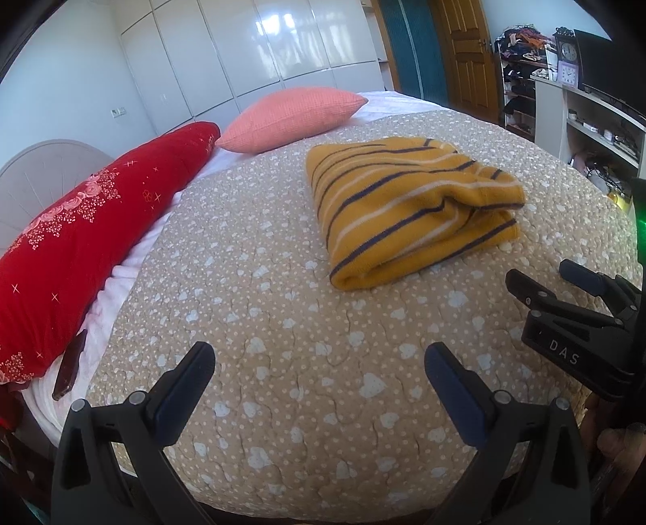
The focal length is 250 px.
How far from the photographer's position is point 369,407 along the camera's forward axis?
0.14 m

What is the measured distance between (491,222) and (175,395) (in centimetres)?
27.1

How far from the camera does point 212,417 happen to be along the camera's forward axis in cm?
15.8

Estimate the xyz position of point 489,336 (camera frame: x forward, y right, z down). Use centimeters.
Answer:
(15.0, 12.7, 4.9)

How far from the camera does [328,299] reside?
217 mm

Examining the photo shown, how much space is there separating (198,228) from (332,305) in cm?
32.7

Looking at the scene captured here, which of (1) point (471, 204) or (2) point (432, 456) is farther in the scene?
(1) point (471, 204)

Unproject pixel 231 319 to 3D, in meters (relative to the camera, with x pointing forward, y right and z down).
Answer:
(0.232, -0.088, 0.048)

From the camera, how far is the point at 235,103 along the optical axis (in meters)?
1.71

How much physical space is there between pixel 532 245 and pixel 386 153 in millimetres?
192

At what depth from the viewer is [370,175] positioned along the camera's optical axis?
205 millimetres

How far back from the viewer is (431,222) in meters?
0.19

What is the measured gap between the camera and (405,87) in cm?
236.3

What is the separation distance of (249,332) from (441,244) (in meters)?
0.19

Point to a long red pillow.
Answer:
(89, 242)

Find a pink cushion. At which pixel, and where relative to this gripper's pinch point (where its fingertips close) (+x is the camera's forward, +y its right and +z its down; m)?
(291, 117), offset (0.430, -0.075, -0.436)

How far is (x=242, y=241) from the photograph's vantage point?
33.3cm

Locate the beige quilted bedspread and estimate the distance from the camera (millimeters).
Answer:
(307, 364), 179 millimeters

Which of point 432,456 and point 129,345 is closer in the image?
point 432,456

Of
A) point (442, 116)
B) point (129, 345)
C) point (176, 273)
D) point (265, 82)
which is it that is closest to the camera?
point (129, 345)

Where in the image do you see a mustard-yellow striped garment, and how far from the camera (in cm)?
[408,214], 19.6 cm
